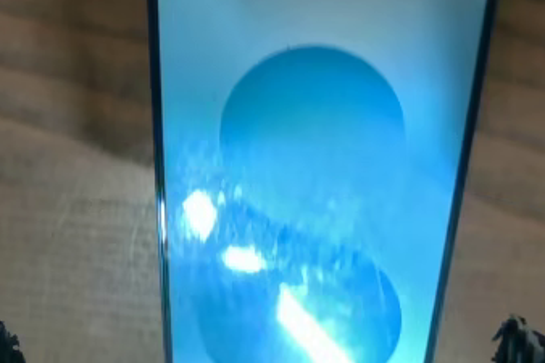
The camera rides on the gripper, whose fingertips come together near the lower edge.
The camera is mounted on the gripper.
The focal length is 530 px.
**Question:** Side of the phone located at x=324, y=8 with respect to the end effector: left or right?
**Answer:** Easy: right.

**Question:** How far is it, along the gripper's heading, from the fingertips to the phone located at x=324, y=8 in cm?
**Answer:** 4.6 centimetres from the fingertips.

